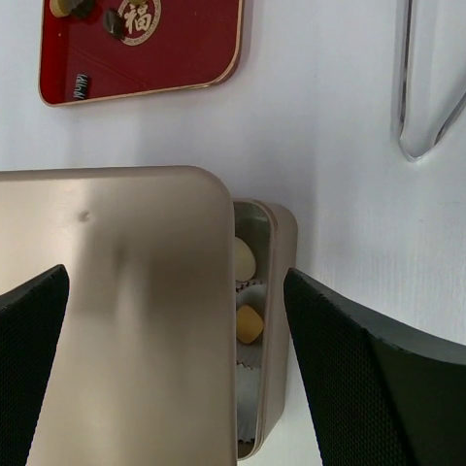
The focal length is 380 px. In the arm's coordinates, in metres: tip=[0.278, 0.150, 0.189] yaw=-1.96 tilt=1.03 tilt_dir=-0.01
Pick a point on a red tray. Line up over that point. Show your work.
Red tray: at (187, 48)
Spot straight below the gripper: (195, 276)
Gap right in the picture ~ -0.091 m
Gap up in the picture ~ 0.195 m
Picture right, in the arm's axes = (cos(yaw), sin(yaw)) = (cos(-1.96), sin(-1.96)) = (-0.379, -0.925)
Picture up, in the arm's axes = (-sin(yaw), cos(yaw)) = (0.925, -0.379)
Move = gap right * picture right + gap up * picture up = -0.091 * (-0.379, -0.925) + 0.195 * (0.925, -0.379) = (0.215, 0.010) m
Goal = tip + move = (0.278, 0.150) + (0.215, 0.010) = (0.493, 0.160) m
Length of the move = sqrt(0.215**2 + 0.010**2) = 0.215 m
Already lined up (within 0.02 m)? 0.215 >= 0.02, so no
